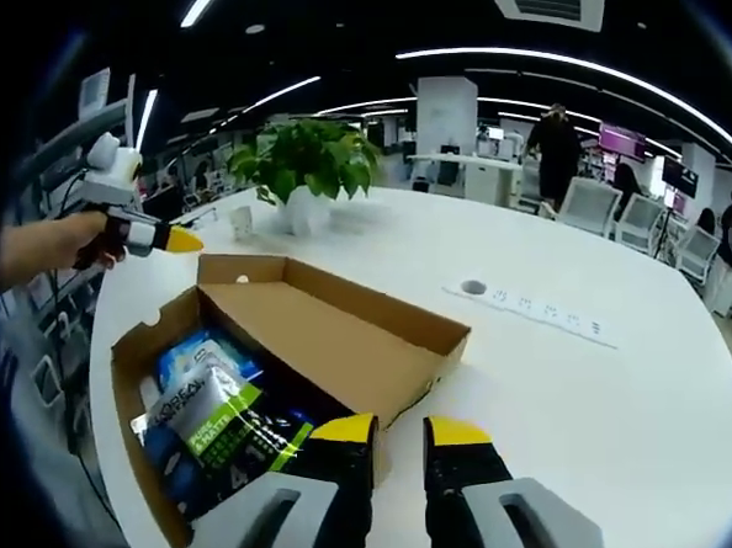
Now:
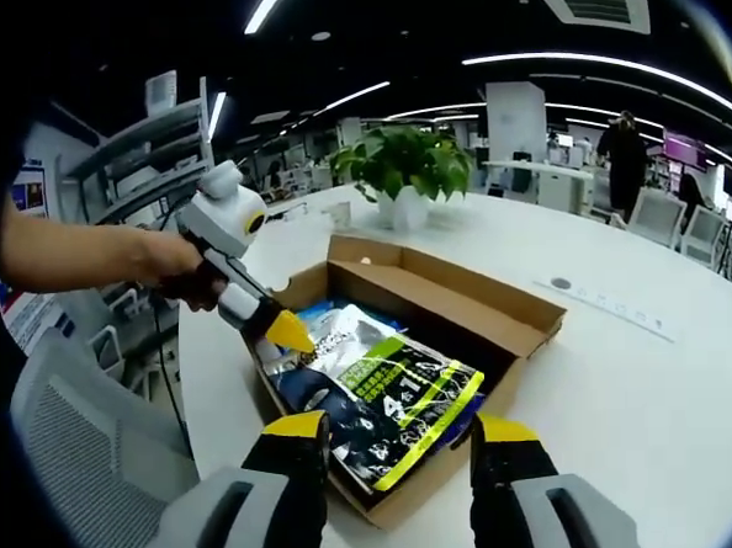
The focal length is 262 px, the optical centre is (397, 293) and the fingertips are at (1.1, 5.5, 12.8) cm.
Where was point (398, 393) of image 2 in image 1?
[244, 462]
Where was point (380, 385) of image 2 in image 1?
[226, 451]
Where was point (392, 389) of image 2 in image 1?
[238, 458]
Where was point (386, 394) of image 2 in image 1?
[232, 463]
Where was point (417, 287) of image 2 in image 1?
[291, 312]
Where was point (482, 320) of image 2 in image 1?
[367, 347]
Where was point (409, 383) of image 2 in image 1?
[254, 451]
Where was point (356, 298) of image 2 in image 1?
[226, 329]
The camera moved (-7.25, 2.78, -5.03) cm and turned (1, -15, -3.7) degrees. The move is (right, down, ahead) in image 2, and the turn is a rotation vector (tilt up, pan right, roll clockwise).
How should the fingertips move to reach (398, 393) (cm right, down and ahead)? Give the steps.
In image 1: (244, 462)
Lens distortion: too large to triangulate
Estimated depth ≈ 18.5 cm
Right of the camera ≈ 0.1 cm
Down from the camera ≈ 7.4 cm
From the fingertips = (right, down, depth) - fingertips = (0.1, 7.4, 18.5) - (1.1, 5.5, 12.8) = (-1.0, 1.9, 5.7) cm
Would closing now pinch that exact spot? no
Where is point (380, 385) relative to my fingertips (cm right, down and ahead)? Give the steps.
In image 1: (226, 451)
Lens distortion: too large to triangulate
Estimated depth ≈ 19.4 cm
Right of the camera ≈ -1.3 cm
Down from the camera ≈ 7.1 cm
From the fingertips = (right, down, depth) - fingertips = (-1.3, 7.1, 19.4) - (1.1, 5.5, 12.8) = (-2.4, 1.6, 6.6) cm
Would closing now pinch that exact spot? no
